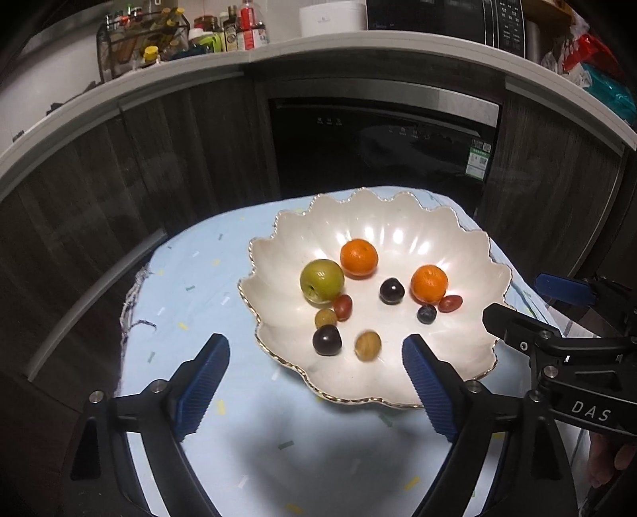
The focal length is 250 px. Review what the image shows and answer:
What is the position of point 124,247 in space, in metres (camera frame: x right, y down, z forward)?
(-0.443, -0.052, 0.443)

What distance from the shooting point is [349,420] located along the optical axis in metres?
0.185

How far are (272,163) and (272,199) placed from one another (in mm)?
143

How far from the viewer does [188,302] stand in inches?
11.32

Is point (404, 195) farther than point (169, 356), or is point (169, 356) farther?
point (404, 195)

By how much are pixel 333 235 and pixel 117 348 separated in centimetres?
63.2

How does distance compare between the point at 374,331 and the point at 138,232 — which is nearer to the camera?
the point at 374,331

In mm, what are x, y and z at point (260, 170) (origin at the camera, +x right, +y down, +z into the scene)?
(-175, -321, 726)

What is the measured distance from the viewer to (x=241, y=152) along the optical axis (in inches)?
24.95

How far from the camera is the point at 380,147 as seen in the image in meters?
0.504

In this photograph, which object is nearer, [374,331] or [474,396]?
[474,396]

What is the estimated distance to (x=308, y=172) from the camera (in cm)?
67.6

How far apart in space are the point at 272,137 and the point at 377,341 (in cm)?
66.7

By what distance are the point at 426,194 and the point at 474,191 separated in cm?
13.8

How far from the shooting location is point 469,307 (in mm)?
233

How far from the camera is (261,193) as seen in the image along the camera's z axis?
0.776 m

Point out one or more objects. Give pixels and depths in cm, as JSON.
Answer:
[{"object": "green fruit", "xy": [321, 280], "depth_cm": 24.5}, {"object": "bowl", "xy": [469, 247], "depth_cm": 25.8}]

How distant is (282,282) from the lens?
27.3cm
